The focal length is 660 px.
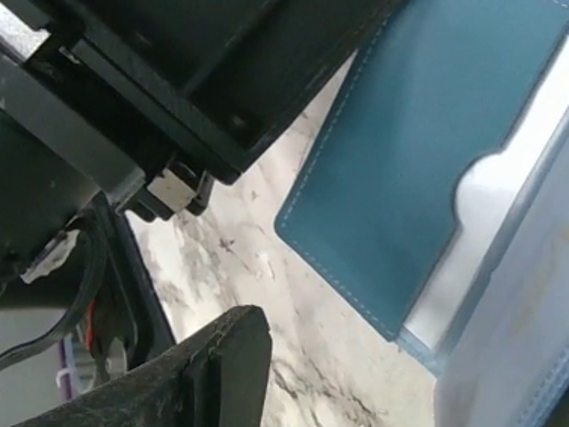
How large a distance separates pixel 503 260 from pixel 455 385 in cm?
3.3

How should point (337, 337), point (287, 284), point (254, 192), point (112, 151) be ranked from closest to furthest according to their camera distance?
1. point (112, 151)
2. point (337, 337)
3. point (287, 284)
4. point (254, 192)

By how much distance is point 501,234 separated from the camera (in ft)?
0.521

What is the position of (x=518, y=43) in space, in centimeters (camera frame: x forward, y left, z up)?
(15.7, -5.8, 4.3)

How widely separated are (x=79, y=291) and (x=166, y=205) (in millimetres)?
281

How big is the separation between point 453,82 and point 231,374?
0.098 meters

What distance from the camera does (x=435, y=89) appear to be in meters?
0.176

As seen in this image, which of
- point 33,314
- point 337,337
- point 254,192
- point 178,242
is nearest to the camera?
point 337,337

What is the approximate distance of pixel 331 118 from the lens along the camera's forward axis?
0.670 ft

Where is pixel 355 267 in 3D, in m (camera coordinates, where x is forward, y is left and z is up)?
(0.201, -0.022, -0.017)

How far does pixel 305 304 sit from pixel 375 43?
102mm

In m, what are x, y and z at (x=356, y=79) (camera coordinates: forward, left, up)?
(0.196, -0.022, 0.040)

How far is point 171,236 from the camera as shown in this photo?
0.363 m

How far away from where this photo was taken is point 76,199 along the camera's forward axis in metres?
0.187

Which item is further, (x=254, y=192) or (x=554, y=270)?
(x=254, y=192)

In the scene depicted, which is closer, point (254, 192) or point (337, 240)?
point (337, 240)

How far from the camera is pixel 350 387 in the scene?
0.723ft

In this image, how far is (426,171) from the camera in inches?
7.06

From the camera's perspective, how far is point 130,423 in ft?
0.283

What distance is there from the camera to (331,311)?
9.15 inches

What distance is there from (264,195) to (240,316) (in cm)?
14.3

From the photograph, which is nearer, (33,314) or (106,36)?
(106,36)

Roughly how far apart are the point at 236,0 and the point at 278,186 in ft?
0.343
